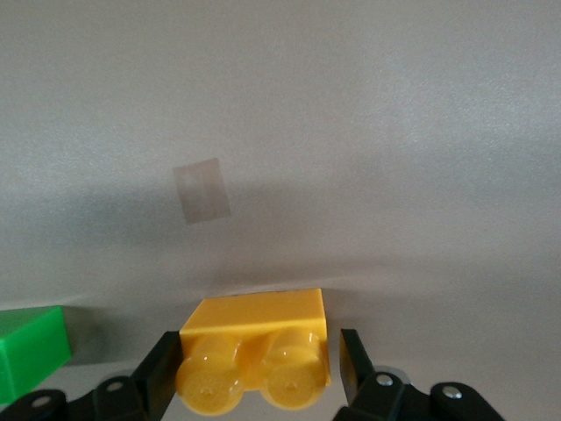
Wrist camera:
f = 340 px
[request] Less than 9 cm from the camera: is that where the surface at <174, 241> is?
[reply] nope
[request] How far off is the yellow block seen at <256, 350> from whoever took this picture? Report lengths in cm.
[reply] 14 cm
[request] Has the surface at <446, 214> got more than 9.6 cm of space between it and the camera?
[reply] yep
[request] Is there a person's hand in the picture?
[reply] No, there isn't.
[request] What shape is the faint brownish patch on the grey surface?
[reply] Roughly rectangular
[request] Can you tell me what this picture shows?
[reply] A yellow toy block sits between two black gripper fingers on a plain grey surface, with part of a green block at the left and a small piece of what looks like tape further up.
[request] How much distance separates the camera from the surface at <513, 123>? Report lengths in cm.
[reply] 16 cm
